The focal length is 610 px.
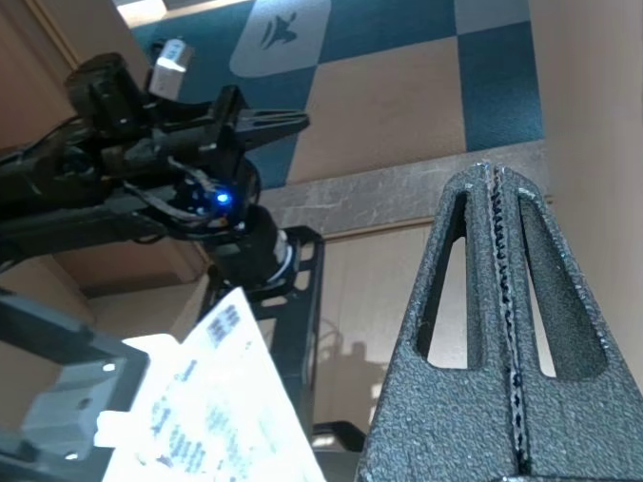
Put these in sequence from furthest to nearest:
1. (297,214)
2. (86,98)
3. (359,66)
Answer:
(359,66)
(297,214)
(86,98)

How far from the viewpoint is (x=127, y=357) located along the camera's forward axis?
41.3 centimetres

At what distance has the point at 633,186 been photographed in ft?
1.566

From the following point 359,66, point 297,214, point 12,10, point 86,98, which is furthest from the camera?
point 359,66

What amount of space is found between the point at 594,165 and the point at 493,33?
5.091ft

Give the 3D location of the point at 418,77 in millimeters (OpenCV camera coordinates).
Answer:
(326, -550, 2019)

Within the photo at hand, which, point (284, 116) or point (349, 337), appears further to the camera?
point (349, 337)

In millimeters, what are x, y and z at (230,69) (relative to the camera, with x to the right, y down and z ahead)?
(-362, -703, 2589)

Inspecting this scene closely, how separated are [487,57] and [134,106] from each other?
1592 mm

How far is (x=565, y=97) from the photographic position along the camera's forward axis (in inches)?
30.45

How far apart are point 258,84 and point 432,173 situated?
1.030 metres

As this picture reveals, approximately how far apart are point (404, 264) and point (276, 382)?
93.5 centimetres

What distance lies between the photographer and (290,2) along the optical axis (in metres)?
2.935

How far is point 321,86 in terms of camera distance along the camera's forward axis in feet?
7.206

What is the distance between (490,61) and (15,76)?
132.7 centimetres

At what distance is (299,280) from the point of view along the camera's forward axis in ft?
2.649

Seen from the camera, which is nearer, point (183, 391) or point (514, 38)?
point (183, 391)

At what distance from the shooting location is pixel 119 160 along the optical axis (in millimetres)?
651

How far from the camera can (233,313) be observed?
1.633 ft

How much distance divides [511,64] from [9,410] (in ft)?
5.335

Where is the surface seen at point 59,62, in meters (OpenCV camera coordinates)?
(-0.495, -0.346, 1.270)

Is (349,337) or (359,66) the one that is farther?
(359,66)

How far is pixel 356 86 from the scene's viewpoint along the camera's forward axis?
6.928 feet
